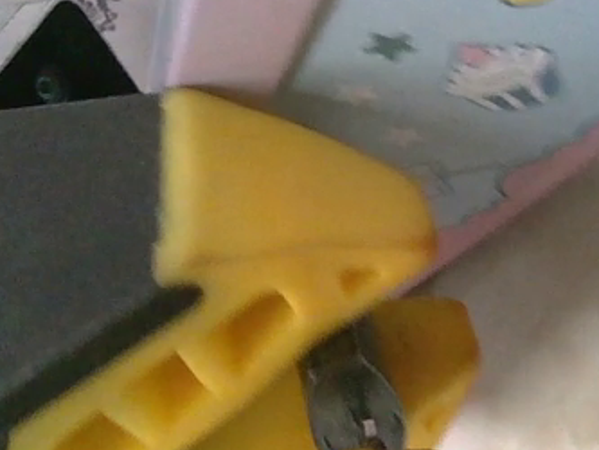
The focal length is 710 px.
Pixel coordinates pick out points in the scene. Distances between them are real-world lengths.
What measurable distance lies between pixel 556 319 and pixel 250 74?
3.49 inches

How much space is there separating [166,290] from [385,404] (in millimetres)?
39

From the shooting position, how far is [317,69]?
0.332 ft

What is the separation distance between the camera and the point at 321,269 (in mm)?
88

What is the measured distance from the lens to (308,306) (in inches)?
3.38

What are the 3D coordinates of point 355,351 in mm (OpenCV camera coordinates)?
(8, 18, 101)

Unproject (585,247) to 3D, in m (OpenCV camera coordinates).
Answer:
(0.061, 0.005, 0.145)

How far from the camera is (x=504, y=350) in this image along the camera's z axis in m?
0.163

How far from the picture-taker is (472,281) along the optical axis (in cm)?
17.9

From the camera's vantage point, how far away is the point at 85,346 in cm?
7.8

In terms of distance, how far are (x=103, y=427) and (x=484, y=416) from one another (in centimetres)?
10.7

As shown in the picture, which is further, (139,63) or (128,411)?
(139,63)

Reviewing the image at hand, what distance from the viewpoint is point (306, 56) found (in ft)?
0.326

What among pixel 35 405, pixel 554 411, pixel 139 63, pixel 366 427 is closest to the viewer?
pixel 35 405

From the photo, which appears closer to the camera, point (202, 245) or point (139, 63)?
point (202, 245)

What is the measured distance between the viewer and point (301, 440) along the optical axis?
0.340 feet

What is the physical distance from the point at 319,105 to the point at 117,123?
0.029m

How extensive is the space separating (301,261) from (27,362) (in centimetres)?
3.1

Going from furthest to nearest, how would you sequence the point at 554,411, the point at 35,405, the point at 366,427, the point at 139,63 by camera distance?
the point at 139,63
the point at 554,411
the point at 366,427
the point at 35,405

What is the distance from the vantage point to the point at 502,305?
0.545 feet

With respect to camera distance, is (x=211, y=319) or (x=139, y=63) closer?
(x=211, y=319)

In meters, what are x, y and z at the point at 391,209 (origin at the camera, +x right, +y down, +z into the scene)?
(0.013, -0.002, 0.099)

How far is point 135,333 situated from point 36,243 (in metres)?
0.021
